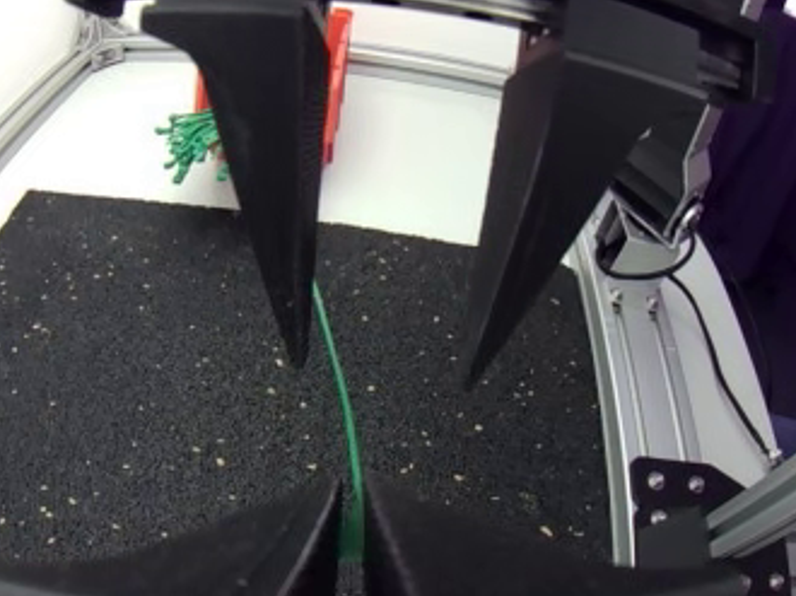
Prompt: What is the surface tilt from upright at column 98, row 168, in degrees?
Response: 90

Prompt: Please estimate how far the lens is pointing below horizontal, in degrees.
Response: 48

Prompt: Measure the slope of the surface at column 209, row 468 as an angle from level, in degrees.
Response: 0

